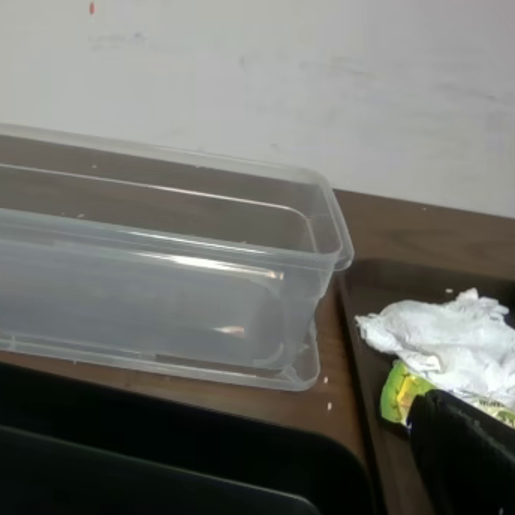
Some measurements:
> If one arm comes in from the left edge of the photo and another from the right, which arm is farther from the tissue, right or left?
left
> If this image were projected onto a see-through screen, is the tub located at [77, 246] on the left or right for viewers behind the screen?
right
